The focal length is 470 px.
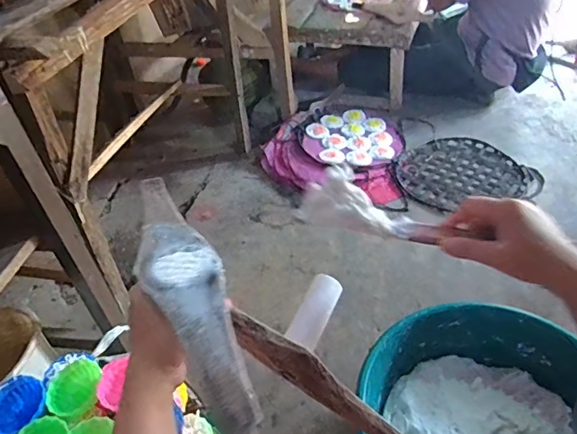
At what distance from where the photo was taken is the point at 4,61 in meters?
0.63

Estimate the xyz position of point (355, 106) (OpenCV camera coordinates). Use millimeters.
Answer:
(260, -430, 1814)

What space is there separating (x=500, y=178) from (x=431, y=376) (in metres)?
0.78

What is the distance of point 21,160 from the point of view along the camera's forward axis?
63.7cm

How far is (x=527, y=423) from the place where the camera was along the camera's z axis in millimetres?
808

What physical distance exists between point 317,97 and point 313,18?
301mm

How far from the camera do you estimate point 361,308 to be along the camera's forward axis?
109.9 centimetres

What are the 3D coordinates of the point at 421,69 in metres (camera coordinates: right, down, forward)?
(0.491, -0.545, 1.726)

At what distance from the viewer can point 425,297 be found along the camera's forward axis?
3.737 ft

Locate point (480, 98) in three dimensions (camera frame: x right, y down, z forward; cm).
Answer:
(72.5, -44.7, 175.9)

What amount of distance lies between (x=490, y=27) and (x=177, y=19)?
1.09 metres

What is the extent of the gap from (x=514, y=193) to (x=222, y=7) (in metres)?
1.00

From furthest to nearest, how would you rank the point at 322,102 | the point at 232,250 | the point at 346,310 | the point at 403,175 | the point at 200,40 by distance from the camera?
the point at 322,102 > the point at 200,40 > the point at 403,175 > the point at 232,250 > the point at 346,310

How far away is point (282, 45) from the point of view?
4.956ft

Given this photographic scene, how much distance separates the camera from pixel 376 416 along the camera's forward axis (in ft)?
1.45

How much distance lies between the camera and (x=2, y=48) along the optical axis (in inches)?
24.42

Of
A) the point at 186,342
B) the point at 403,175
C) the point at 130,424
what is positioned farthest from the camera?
the point at 403,175

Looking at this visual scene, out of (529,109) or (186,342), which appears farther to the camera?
(529,109)

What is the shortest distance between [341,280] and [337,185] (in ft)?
2.55

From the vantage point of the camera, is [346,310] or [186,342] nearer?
[186,342]

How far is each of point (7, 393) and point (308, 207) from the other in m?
0.40

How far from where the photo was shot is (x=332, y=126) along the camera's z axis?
1672 millimetres

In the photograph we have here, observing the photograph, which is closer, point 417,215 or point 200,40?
point 417,215
